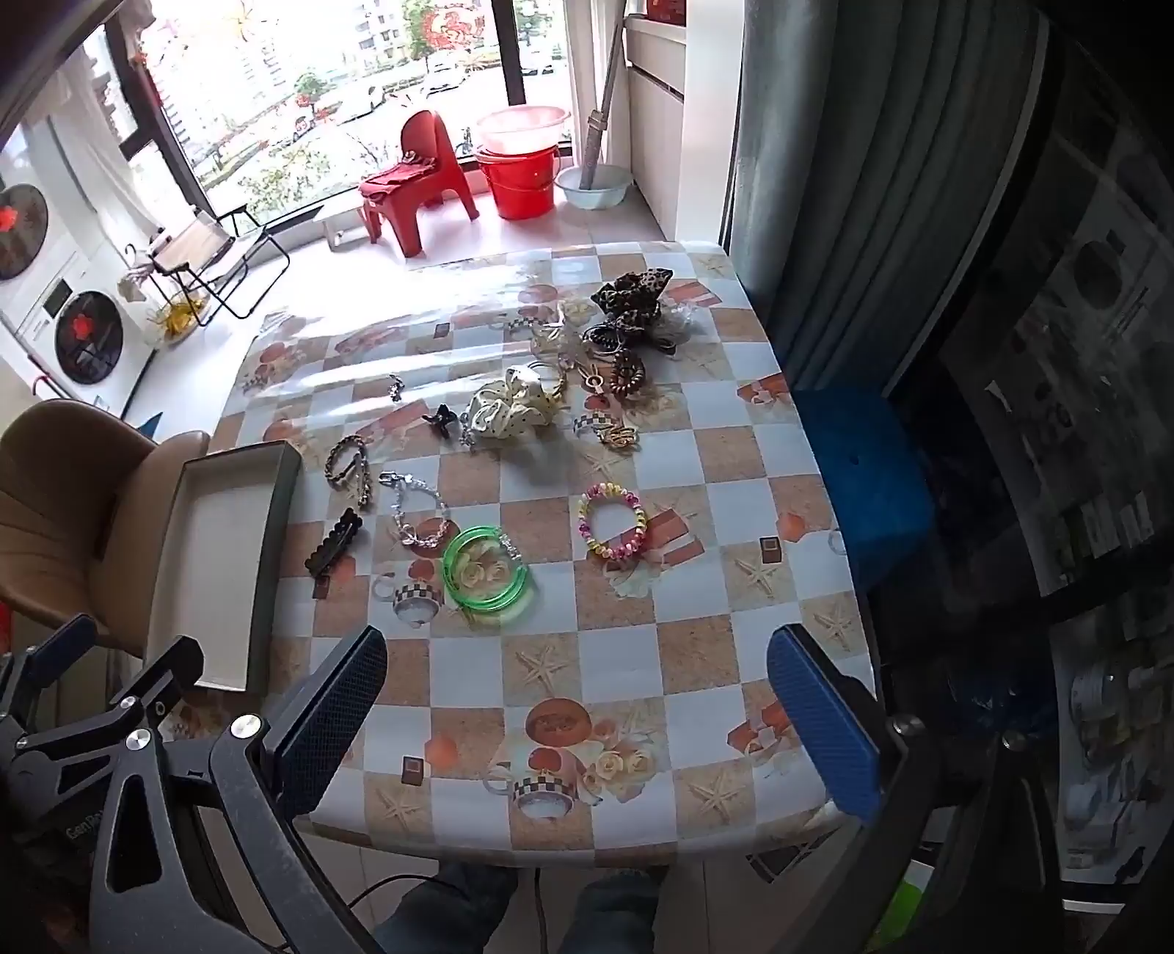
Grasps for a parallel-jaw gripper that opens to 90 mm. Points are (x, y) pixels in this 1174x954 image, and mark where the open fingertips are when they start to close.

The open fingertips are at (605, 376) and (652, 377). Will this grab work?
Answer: Yes

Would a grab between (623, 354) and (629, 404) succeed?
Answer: No

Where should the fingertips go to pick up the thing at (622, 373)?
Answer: [[600, 375], [654, 382]]

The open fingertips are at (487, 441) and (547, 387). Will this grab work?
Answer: Yes

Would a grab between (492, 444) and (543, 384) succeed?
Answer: Yes

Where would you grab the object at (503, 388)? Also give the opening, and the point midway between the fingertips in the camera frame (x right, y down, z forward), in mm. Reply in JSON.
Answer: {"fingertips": [[501, 376], [525, 437]], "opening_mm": 89, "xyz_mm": [-64, -98, 455]}

